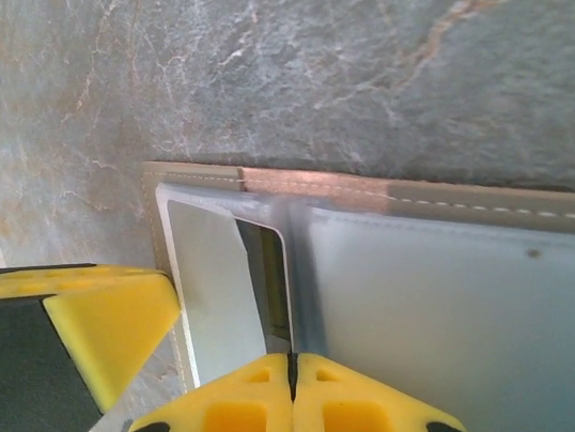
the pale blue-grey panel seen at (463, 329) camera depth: 74mm
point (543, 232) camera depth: 61mm
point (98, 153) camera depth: 176mm
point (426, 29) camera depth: 64mm
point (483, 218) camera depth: 67mm
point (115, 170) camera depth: 168mm
